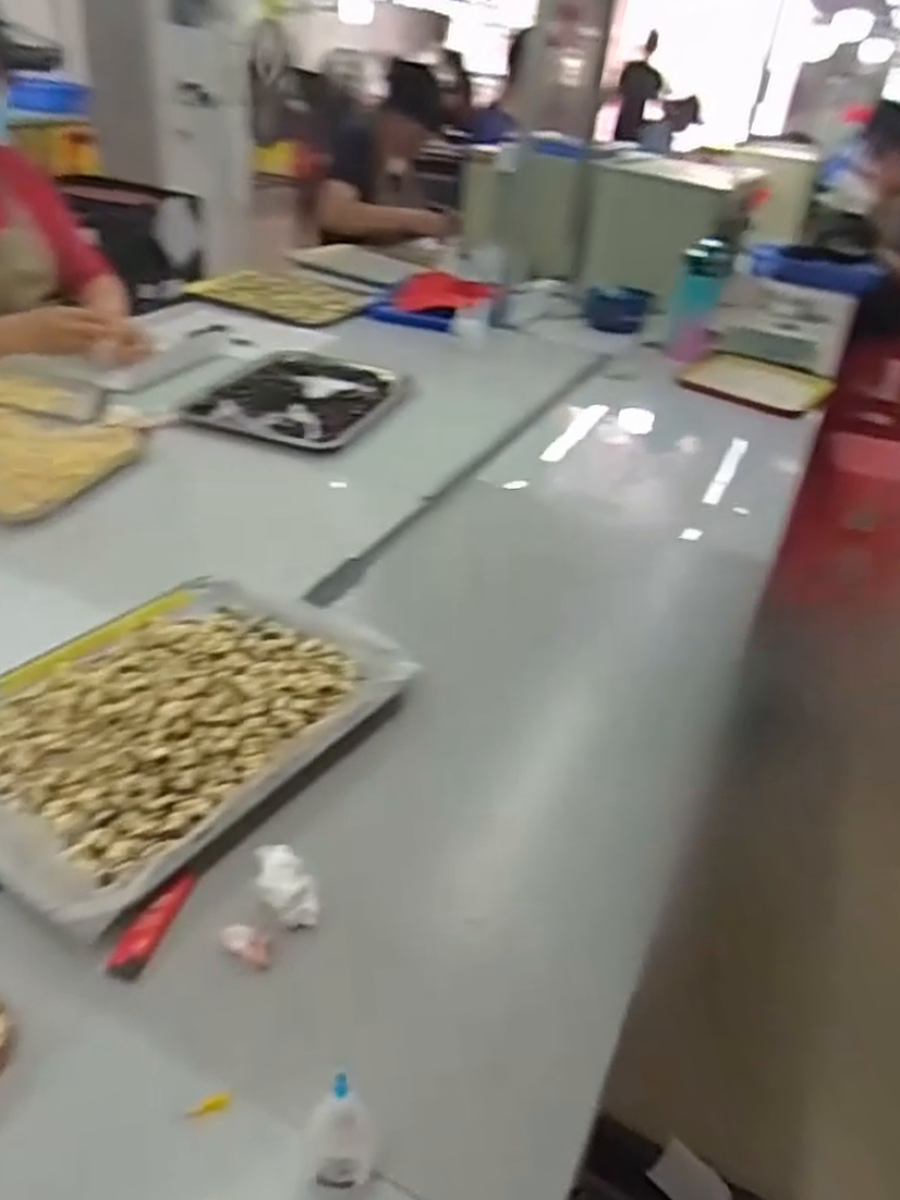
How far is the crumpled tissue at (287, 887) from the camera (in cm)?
55.2
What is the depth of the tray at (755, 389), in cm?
160.8
